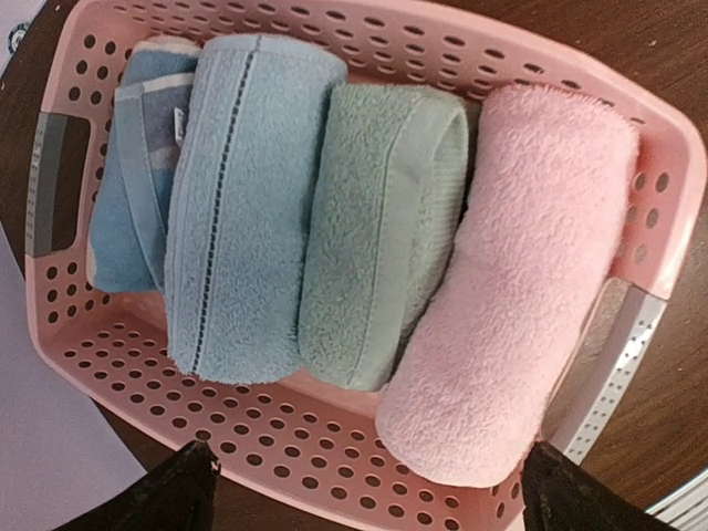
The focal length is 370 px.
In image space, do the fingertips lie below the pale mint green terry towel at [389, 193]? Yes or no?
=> Yes.
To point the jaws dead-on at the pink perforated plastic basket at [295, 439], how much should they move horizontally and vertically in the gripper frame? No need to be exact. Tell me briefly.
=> Move 38 mm to the left and 69 mm down.
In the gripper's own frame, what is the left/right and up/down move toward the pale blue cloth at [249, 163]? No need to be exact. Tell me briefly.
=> Just 47 mm to the left and 71 mm up.
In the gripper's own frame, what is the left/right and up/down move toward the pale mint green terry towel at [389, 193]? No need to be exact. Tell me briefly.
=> Just 8 mm to the right and 60 mm up.
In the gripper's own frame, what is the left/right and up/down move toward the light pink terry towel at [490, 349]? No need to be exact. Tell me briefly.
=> Just 43 mm to the right and 12 mm up.
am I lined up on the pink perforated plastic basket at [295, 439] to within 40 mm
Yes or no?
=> no
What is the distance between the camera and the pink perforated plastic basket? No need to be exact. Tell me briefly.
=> Maybe 185 mm.
